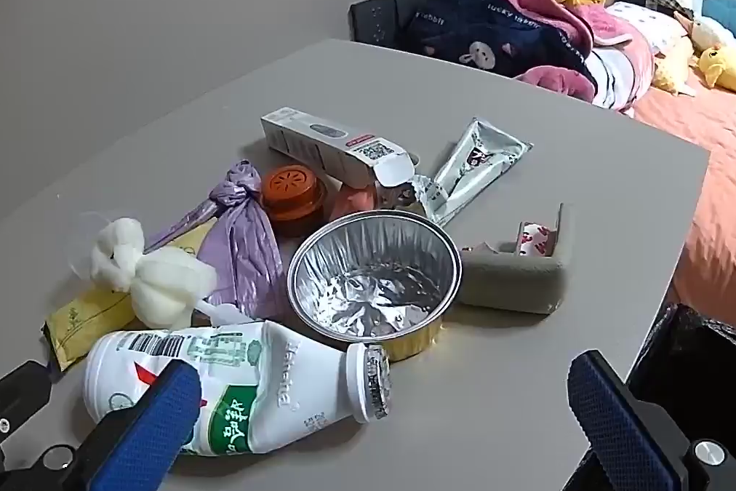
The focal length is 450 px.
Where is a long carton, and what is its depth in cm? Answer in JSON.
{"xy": [331, 145], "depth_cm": 26.9}
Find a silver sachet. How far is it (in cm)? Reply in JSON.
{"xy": [476, 164], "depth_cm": 30.8}
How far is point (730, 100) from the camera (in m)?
0.980
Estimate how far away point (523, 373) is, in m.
0.198
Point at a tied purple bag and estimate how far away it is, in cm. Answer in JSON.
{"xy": [244, 240], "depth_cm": 25.3}
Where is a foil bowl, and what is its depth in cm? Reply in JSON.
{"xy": [374, 280], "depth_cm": 24.2}
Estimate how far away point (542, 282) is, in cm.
20.3
